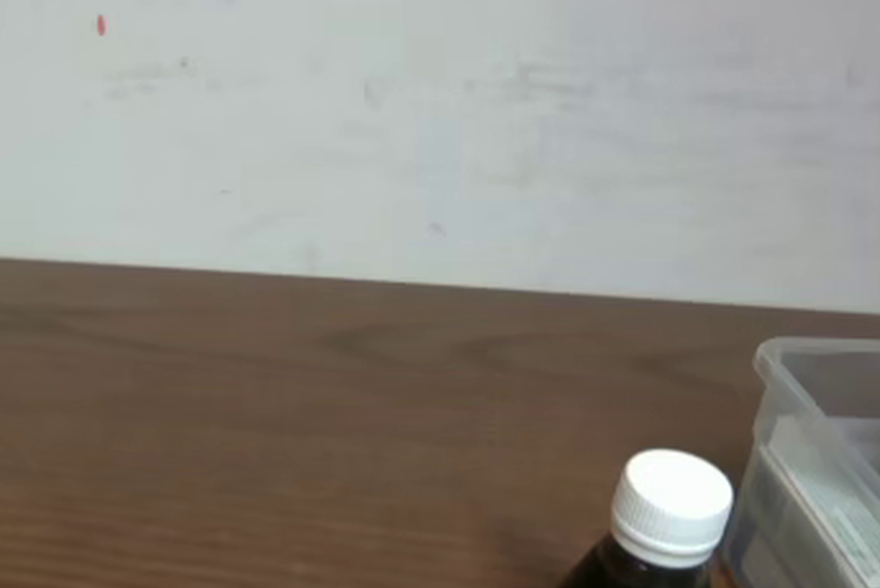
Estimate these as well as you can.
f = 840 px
Suppose the white cap at (673,496) gets bumped leftward in the photo. Does that move it toward the centre?
Answer: Yes
Would pulling the white cap at (673,496) to the right bring it closer to the centre of the photo?
Answer: No
